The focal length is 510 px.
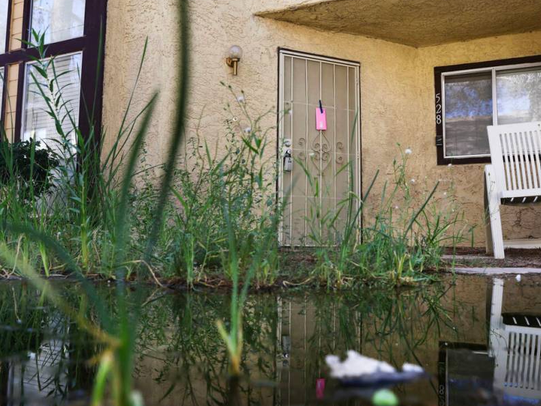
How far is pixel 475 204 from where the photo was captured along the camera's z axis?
5.59m

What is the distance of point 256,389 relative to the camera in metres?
0.58

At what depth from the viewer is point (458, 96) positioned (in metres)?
5.88

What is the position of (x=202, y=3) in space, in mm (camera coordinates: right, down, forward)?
(-630, -1865, 4799)

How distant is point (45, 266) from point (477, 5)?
15.3ft

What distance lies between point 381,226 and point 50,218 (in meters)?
1.45

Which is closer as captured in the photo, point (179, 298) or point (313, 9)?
point (179, 298)

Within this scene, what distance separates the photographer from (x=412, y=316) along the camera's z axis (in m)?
1.15

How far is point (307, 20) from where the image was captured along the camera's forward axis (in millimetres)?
5200

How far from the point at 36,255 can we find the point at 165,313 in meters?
1.28

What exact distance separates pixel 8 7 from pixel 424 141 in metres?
4.75

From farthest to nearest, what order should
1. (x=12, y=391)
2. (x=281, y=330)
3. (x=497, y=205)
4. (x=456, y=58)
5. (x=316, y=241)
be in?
(x=456, y=58) → (x=497, y=205) → (x=316, y=241) → (x=281, y=330) → (x=12, y=391)

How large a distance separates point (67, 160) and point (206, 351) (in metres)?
1.38

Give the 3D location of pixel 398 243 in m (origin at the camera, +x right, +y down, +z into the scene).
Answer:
(0.49, 0.16, 1.96)

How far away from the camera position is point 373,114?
562 cm

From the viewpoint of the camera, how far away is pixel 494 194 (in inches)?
142

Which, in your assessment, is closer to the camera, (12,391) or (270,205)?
(12,391)

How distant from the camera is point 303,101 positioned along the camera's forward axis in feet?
17.6

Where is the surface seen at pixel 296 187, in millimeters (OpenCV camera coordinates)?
(262, -158, 5176)

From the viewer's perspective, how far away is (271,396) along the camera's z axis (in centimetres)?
55

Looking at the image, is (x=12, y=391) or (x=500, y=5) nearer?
(x=12, y=391)

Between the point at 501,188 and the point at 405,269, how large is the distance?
1949 mm

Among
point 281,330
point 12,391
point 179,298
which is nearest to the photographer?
point 12,391
